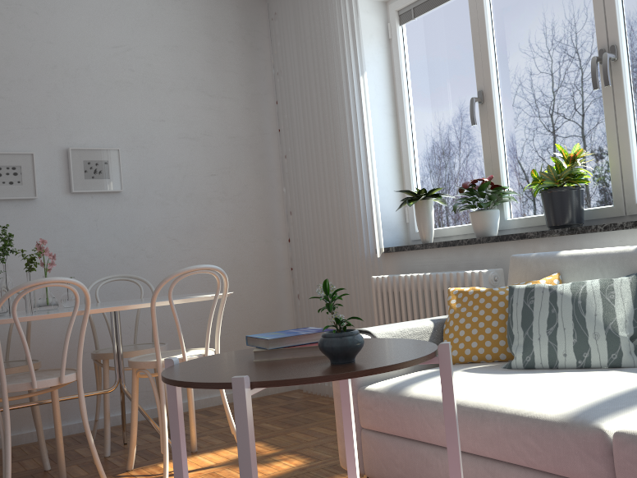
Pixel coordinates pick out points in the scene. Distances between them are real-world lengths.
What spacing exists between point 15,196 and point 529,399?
3.32 meters

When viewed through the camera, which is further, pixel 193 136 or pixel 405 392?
pixel 193 136

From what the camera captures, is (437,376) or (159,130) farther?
(159,130)

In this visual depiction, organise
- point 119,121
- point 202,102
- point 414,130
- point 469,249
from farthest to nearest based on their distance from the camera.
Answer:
1. point 202,102
2. point 119,121
3. point 414,130
4. point 469,249

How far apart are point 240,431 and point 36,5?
3913mm

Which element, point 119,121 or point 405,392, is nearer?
point 405,392

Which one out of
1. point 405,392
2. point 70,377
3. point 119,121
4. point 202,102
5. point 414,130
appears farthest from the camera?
point 202,102

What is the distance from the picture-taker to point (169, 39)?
192 inches

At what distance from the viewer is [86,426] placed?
10.0 feet

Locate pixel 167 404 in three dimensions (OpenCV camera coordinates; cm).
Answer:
(-80, 88, 387)

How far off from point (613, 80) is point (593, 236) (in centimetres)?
71

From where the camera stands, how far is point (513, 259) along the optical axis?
3022mm

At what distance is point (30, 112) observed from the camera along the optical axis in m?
4.38

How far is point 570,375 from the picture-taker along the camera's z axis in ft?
7.29

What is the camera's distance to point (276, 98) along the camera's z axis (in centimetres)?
529

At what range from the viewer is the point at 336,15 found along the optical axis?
173 inches

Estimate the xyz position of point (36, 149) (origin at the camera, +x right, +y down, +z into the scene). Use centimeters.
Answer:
(-168, -54, 438)

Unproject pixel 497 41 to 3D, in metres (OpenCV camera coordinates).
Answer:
(0.93, -1.03, 3.77)

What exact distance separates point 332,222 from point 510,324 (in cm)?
219

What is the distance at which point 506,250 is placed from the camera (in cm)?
347

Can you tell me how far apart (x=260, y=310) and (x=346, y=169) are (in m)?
1.28

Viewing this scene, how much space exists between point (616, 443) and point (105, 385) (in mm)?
2767

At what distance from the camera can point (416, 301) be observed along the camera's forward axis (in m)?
3.72
